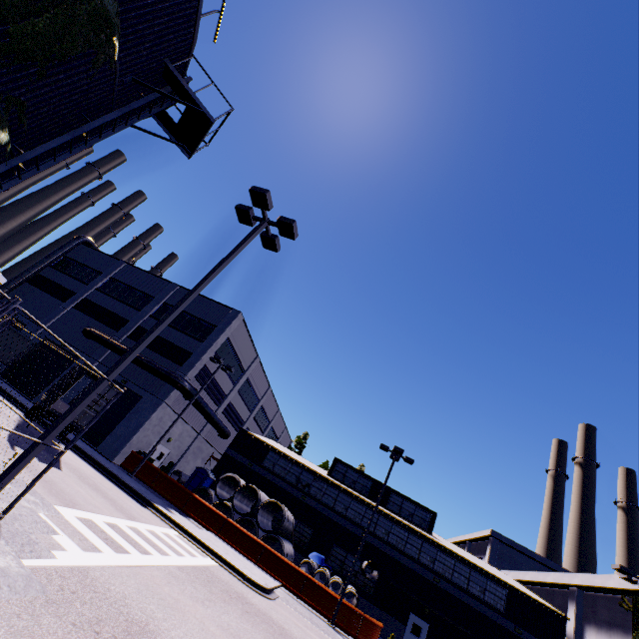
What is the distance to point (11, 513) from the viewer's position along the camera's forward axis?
688cm

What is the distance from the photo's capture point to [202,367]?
28250 mm

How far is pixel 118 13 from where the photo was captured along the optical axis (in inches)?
290

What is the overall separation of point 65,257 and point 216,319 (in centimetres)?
2188

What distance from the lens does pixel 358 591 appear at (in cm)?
2494

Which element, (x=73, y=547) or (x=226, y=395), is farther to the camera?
(x=226, y=395)

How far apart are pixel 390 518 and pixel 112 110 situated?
3225 centimetres

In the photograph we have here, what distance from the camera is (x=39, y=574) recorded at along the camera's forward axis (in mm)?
5762

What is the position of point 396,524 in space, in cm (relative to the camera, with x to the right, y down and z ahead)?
(665, 1763, 2745)

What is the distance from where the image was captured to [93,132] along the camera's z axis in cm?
1020

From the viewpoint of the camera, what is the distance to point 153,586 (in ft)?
27.1

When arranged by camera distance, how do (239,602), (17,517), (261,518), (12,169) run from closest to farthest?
(17,517) < (12,169) < (239,602) < (261,518)

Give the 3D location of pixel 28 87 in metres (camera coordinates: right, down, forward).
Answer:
(-6.37, -5.08, 6.99)

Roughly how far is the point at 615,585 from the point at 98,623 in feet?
98.9

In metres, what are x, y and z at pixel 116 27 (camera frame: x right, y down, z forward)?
(-4.54, -6.53, 7.14)

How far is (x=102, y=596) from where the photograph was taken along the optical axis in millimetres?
6371

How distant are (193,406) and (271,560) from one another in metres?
14.7

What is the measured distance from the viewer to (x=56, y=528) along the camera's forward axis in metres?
7.89

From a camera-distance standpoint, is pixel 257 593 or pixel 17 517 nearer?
pixel 17 517

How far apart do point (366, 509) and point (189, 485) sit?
50.8 feet

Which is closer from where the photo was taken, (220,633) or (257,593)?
(220,633)

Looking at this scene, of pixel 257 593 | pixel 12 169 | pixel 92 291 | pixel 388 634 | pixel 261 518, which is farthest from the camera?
pixel 92 291

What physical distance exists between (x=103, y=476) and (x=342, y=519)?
19.6 m
